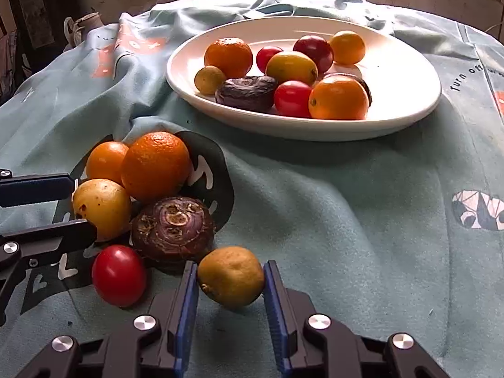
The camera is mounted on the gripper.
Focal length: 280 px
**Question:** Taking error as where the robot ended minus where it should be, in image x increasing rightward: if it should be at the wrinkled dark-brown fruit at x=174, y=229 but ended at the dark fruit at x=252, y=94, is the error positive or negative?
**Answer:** positive

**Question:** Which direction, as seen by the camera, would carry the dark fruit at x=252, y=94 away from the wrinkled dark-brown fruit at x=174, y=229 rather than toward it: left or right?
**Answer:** right

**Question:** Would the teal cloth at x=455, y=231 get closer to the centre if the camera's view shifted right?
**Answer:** yes

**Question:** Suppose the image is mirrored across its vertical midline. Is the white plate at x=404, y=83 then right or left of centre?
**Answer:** left

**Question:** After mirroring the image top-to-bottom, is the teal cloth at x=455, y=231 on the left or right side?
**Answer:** right

